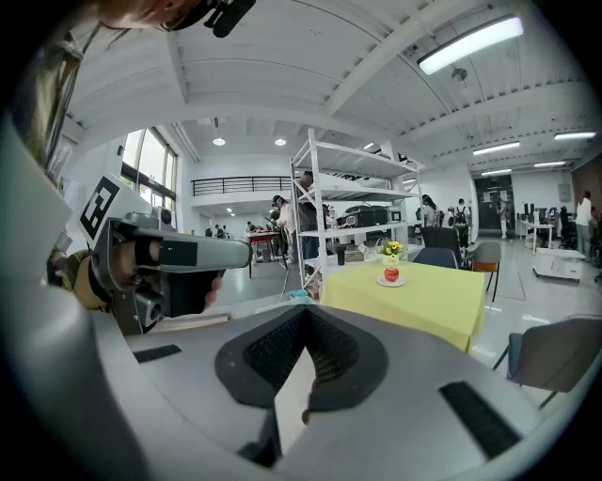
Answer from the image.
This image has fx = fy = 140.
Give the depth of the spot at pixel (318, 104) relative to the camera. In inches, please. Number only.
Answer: 67.4
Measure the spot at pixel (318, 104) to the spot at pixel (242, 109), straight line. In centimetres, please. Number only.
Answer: 112.8
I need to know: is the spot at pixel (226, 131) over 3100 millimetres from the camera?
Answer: Yes
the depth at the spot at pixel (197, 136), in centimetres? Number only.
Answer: 450.1
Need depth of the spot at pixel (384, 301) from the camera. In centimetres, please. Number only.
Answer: 55.5
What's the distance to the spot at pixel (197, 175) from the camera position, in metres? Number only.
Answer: 5.835
